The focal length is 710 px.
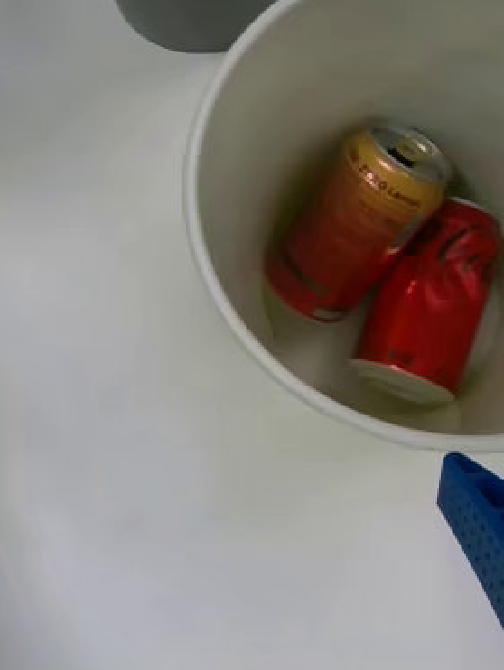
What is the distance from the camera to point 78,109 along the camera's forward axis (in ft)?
1.867

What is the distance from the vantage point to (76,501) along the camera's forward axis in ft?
1.662

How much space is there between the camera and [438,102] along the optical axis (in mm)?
390

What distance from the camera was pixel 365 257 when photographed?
42.5 centimetres

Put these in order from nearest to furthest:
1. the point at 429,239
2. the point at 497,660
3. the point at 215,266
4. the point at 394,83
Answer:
the point at 215,266 < the point at 394,83 < the point at 429,239 < the point at 497,660

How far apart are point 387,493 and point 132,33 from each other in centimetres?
41.9

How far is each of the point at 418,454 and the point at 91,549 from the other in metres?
0.235

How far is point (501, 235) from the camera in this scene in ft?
1.497

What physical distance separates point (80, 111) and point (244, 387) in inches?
10.48

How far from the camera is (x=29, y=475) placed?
51.0 centimetres

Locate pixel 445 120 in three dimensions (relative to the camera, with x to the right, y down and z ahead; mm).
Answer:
(109, -122, 405)

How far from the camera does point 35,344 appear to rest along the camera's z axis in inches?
20.85

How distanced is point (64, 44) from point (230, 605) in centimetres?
46.4

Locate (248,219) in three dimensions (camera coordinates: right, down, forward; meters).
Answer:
(-0.002, -0.065, 0.395)

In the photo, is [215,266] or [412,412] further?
[412,412]

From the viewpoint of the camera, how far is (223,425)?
1.691 feet

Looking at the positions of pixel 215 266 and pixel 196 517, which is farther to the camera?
pixel 196 517

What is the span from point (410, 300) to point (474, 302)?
0.037 metres

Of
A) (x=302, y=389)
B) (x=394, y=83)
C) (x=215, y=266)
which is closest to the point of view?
(x=302, y=389)

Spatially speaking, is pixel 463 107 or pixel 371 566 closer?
pixel 463 107

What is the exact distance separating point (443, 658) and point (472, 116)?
337 mm

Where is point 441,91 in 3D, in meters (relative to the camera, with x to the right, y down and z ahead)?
(0.101, -0.130, 0.379)

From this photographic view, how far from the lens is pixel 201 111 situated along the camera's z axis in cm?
29.4
